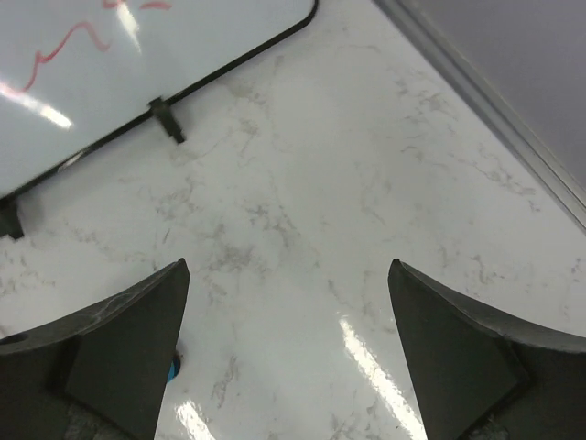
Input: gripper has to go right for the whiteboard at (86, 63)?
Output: no
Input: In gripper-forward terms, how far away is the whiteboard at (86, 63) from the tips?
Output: 0.178 meters
